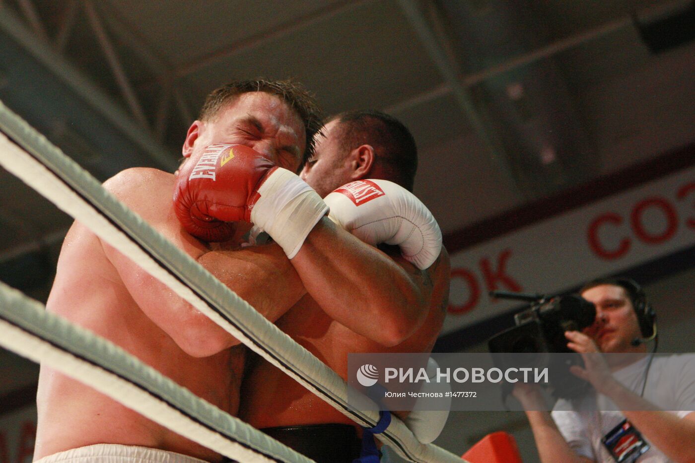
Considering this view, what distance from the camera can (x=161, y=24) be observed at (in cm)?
431

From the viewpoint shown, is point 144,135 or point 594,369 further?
point 144,135

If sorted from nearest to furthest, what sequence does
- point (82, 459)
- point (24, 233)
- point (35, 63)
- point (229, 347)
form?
1. point (82, 459)
2. point (229, 347)
3. point (35, 63)
4. point (24, 233)

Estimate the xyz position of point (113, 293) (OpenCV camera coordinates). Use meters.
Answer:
(-0.36, 0.10, 1.04)

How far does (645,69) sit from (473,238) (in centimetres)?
198

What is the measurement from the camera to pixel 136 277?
97cm

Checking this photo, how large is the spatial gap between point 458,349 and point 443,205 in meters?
1.47

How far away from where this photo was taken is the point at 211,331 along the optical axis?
36.2 inches

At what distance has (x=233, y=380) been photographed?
1121mm

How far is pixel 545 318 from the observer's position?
2.23 meters

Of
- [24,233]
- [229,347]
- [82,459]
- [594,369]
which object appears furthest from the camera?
[24,233]

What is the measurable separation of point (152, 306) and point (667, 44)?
448 centimetres

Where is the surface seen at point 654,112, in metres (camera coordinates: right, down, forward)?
(2.34, -0.91, 5.09)

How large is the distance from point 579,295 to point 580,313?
0.17 metres

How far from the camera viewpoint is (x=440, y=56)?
13.9 ft

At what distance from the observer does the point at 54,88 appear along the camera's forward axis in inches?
145

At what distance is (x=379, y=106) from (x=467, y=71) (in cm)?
89

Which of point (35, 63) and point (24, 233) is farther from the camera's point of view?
point (24, 233)

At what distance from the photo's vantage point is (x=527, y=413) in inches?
86.1

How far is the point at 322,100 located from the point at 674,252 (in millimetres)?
2629

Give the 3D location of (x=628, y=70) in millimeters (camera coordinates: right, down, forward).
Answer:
(2171, -1242, 5160)

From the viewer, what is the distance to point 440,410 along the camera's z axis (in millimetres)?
1348
